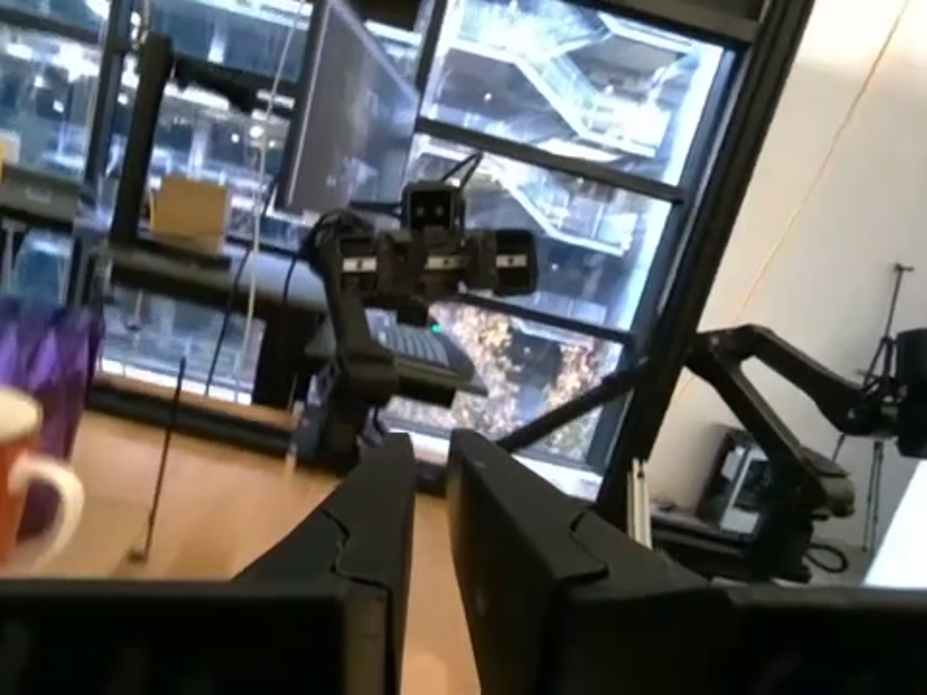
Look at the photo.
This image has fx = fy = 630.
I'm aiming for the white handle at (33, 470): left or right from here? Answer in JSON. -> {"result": "left"}
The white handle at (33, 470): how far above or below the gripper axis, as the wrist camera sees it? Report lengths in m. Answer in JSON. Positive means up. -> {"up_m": -0.118}
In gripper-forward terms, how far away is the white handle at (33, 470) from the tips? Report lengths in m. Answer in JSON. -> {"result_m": 0.196}
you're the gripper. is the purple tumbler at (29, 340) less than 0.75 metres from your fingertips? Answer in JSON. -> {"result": true}
